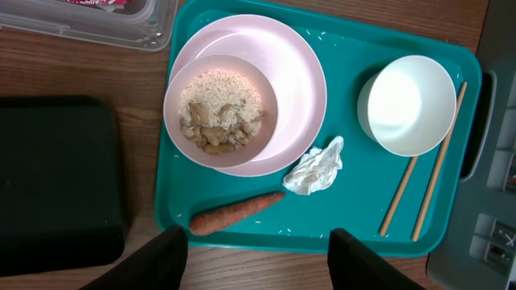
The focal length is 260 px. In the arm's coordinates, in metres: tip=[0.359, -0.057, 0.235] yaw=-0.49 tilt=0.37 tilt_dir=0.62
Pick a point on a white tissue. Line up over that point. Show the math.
White tissue: at (312, 176)
Spot straight below the gripper: (226, 151)
Error right in the image ≈ 0.108 m
Error up in the image ≈ -0.034 m
Image right, in the arm's axes = (cos(yaw), sin(yaw)) = (cos(-0.49), sin(-0.49)) = (0.882, -0.471)
Image up, in the arm's axes = (-sin(yaw), cos(yaw)) = (0.471, 0.882)
Move = error right · image right + error up · image up = 0.108 · (0.882, -0.471) + (-0.034) · (0.471, 0.882) = (0.079, -0.081) m
Target = tip + move = (0.359, -0.057) + (0.079, -0.081) = (0.438, -0.138) m
Length of the move = √(0.079² + (-0.081)²) = 0.113 m
Lined up to begin with (within 0.02 m)? 0.113 ≥ 0.02, so no
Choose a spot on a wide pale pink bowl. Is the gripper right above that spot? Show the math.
Wide pale pink bowl: at (215, 61)
Spot straight below the gripper: (226, 151)
Error right in the image ≈ -0.012 m
Error up in the image ≈ 0.099 m
Image right, in the arm's axes = (cos(yaw), sin(yaw)) = (cos(-0.49), sin(-0.49)) = (0.882, -0.471)
Image up, in the arm's axes = (-sin(yaw), cos(yaw)) = (0.471, 0.882)
Move = error right · image right + error up · image up = -0.012 · (0.882, -0.471) + 0.099 · (0.471, 0.882) = (0.036, 0.093) m
Target = tip + move = (0.359, -0.057) + (0.036, 0.093) = (0.395, 0.036) m
Length of the move = √(0.036² + 0.093²) = 0.100 m
Lined up (within 0.02 m)? 0.100 ≥ 0.02, so no
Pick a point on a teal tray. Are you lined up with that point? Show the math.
Teal tray: at (348, 206)
Spot straight below the gripper: (226, 151)
Error right in the image ≈ 0.172 m
Error up in the image ≈ -0.086 m
Image right, in the arm's axes = (cos(yaw), sin(yaw)) = (cos(-0.49), sin(-0.49)) = (0.882, -0.471)
Image up, in the arm's axes = (-sin(yaw), cos(yaw)) = (0.471, 0.882)
Move = error right · image right + error up · image up = 0.172 · (0.882, -0.471) + (-0.086) · (0.471, 0.882) = (0.111, -0.157) m
Target = tip + move = (0.359, -0.057) + (0.111, -0.157) = (0.470, -0.214) m
Length of the move = √(0.111² + (-0.157)²) = 0.192 m
Lined up (within 0.02 m)? 0.192 ≥ 0.02, so no
